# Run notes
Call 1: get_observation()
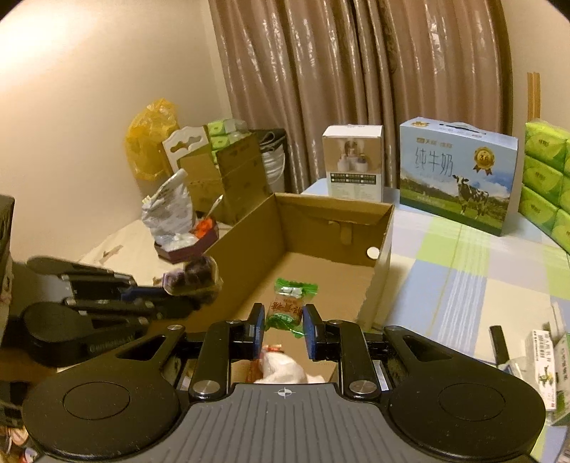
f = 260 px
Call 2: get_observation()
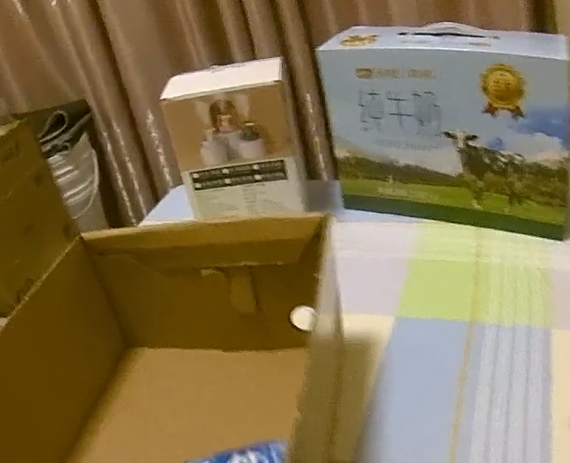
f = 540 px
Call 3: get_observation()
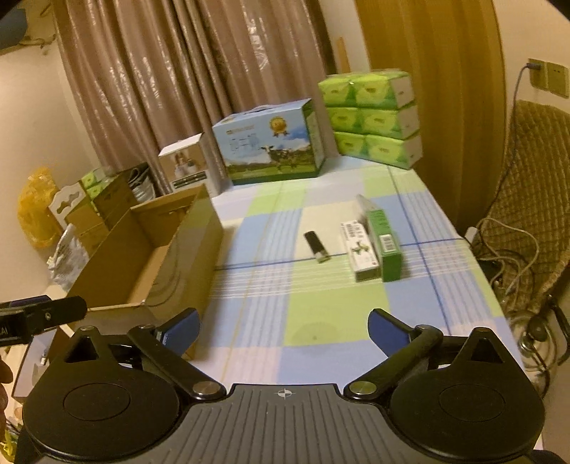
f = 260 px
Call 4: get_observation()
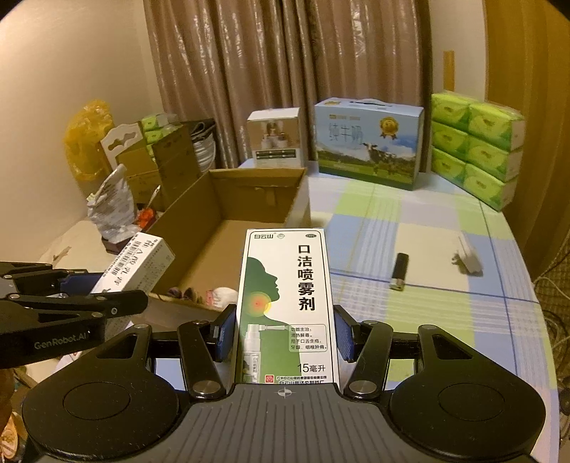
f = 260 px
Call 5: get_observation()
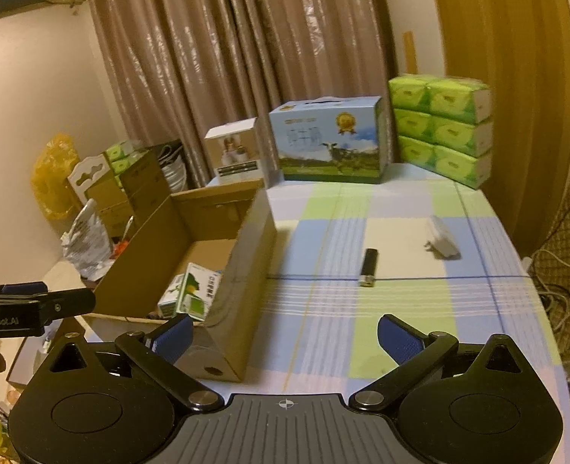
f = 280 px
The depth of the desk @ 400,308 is 38 centimetres.
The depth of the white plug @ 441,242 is 41 centimetres.
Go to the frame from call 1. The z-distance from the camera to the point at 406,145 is 53 centimetres.
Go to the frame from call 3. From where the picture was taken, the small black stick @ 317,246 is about 49 centimetres away.
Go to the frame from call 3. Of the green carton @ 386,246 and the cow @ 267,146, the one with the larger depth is the cow.
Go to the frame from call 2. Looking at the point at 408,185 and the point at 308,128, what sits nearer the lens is the point at 408,185.
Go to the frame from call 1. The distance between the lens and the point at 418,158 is 53 centimetres.
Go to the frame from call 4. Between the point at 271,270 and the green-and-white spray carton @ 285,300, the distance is 2 centimetres.
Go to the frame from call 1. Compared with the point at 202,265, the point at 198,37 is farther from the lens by 124 centimetres.
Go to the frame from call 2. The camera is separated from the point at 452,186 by 61 centimetres.
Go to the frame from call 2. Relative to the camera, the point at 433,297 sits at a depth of 52 centimetres.
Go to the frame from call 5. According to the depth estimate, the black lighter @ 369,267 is 45 centimetres from the camera.
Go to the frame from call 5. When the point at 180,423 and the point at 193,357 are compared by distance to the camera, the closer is the point at 180,423.
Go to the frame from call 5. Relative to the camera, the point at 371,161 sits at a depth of 66 centimetres.
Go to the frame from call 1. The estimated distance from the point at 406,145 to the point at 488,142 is 20 centimetres.
